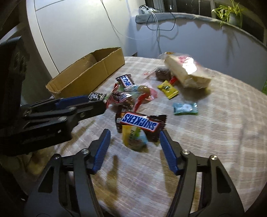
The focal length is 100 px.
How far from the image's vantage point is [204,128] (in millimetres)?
141

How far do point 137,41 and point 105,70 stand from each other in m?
0.611

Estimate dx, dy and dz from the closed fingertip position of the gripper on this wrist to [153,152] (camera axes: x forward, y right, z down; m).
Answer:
(0.007, 0.028, 0.031)

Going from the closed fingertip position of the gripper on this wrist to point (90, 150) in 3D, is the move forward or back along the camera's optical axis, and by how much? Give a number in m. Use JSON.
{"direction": "back", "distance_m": 0.050}

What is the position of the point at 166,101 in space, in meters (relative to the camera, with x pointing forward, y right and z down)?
(0.200, 0.066, -0.008)

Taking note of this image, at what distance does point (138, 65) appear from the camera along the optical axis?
328 millimetres

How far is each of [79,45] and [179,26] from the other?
0.607 metres

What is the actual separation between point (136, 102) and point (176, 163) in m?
0.131

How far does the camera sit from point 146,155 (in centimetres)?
13.5

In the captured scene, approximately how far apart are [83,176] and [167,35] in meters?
0.782

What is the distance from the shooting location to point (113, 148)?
0.150 meters

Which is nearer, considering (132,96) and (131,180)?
(131,180)

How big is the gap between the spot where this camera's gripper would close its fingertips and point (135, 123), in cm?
2.3

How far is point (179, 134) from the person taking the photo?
0.481 ft

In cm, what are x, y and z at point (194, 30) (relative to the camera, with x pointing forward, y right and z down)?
(43.2, 38.3, -47.1)

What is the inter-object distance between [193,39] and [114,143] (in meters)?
0.720

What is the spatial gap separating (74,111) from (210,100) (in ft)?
0.796

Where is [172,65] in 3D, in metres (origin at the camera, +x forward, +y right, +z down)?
(0.211, 0.087, -0.092)

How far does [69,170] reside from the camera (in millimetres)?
62

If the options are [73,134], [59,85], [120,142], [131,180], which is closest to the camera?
[131,180]

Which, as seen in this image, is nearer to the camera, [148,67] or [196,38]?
[148,67]

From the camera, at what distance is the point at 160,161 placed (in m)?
0.125

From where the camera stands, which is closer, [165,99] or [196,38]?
[165,99]

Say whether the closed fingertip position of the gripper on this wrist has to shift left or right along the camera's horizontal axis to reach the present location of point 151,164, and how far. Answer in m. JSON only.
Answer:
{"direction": "right", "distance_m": 0.023}

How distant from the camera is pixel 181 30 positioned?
48.2 cm

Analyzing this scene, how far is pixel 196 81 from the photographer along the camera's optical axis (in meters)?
0.164

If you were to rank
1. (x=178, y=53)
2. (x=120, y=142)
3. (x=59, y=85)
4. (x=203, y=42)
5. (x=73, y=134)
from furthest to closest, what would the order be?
1. (x=203, y=42)
2. (x=59, y=85)
3. (x=178, y=53)
4. (x=73, y=134)
5. (x=120, y=142)
